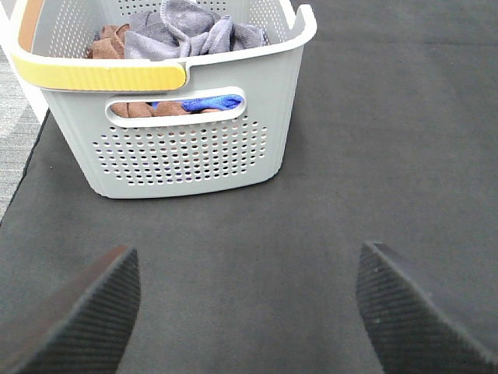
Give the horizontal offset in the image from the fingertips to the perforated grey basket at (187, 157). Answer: 5.7 cm to the left.
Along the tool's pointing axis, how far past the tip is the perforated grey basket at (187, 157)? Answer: 26.8 cm.
